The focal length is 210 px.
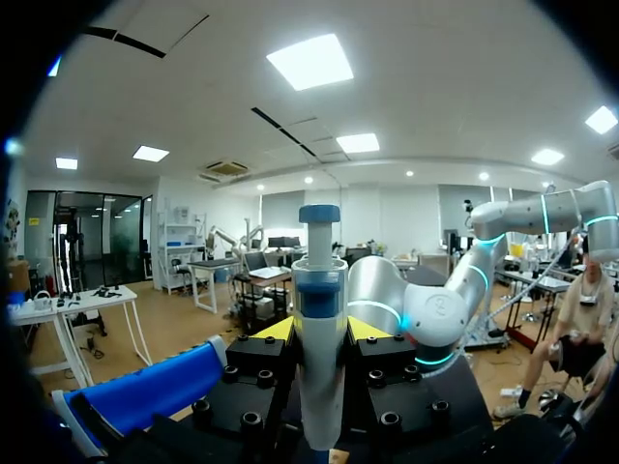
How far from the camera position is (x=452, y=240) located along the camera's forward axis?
4228mm

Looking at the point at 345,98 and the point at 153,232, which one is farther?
the point at 153,232

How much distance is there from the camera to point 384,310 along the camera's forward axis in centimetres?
26.0

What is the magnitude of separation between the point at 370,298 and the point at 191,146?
3519mm

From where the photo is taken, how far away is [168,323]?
2.123 meters

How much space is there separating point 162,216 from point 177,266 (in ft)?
4.128

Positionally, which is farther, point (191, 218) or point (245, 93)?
point (191, 218)

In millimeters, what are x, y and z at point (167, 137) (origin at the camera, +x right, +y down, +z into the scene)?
(-2222, -1529, 2112)

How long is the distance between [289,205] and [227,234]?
11.274 ft

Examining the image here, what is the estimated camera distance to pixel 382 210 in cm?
503.0

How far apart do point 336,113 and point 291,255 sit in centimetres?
391.9

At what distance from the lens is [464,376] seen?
1.326ft

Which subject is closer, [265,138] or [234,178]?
[265,138]

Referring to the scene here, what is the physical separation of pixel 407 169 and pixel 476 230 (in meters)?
3.873

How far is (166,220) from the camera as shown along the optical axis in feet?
12.117

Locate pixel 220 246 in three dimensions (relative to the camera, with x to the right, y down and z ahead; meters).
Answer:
(-2.629, 0.115, 5.014)

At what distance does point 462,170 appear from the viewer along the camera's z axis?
330.6 cm

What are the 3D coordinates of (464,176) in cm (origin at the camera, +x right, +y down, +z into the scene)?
(329.8, -148.2, 363.1)

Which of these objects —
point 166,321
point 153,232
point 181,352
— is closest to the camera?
point 181,352

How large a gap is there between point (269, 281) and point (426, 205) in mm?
4370

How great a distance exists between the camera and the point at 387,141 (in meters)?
2.821

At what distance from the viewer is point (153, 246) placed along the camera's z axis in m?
3.599

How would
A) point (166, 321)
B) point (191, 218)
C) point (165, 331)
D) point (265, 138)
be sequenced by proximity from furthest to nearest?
point (191, 218) → point (265, 138) → point (166, 321) → point (165, 331)
